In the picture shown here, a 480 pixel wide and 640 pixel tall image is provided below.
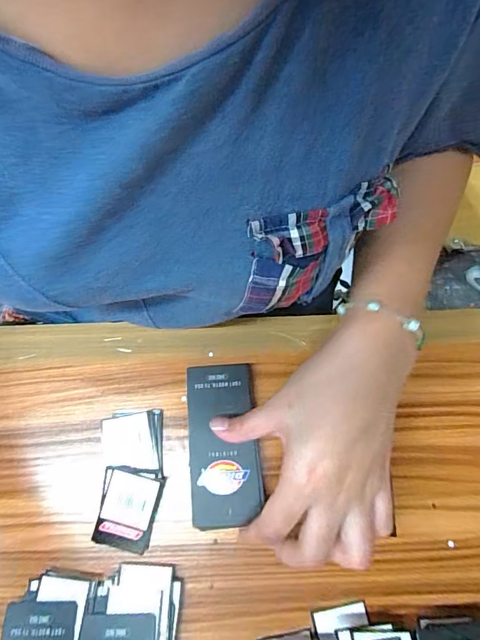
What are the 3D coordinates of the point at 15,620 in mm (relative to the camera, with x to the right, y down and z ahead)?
(-149, 189, 291)

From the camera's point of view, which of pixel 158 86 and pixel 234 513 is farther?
pixel 234 513

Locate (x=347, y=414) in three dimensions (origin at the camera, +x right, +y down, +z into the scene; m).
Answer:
(0.060, 0.050, 0.256)

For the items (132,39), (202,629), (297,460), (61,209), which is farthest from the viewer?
(202,629)

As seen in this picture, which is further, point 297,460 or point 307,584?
point 307,584

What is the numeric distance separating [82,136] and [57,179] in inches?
1.03

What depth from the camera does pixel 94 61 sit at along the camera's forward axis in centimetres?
13.4

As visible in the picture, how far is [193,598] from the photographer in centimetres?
31.3

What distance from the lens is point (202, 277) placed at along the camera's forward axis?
0.718 feet

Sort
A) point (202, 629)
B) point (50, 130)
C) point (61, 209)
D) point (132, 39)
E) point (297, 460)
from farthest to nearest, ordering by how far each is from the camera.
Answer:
point (202, 629) > point (297, 460) > point (61, 209) > point (50, 130) > point (132, 39)

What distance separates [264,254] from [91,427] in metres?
0.22

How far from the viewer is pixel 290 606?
0.32 metres

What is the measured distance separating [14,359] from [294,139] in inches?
11.84

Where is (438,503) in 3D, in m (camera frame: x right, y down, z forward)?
(0.140, 0.125, 0.337)

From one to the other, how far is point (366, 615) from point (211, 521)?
0.377 ft

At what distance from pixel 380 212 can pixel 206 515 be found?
23.7 centimetres

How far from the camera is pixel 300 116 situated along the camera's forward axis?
159 mm

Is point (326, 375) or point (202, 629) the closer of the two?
point (326, 375)

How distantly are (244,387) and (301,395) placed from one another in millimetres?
79

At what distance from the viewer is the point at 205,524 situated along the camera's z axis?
1.019 feet

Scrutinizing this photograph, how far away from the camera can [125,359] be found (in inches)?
13.70

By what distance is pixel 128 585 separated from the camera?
0.30 m

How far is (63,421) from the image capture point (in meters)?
0.33
